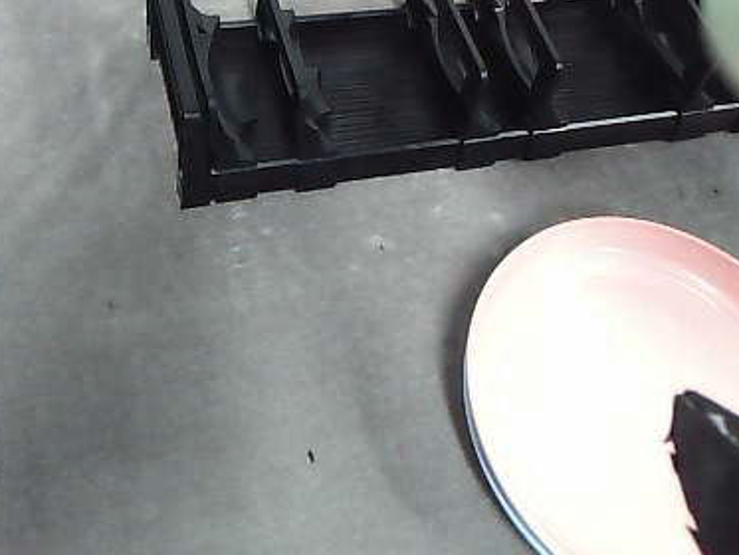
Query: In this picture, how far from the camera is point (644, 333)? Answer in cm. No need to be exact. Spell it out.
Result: forty-eight centimetres
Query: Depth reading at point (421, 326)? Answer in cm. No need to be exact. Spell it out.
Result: forty-seven centimetres
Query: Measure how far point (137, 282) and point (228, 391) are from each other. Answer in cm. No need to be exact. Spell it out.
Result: seven centimetres
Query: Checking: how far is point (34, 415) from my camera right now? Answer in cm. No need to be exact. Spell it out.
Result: forty-one centimetres
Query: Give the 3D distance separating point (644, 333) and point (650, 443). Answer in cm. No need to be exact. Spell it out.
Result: six centimetres
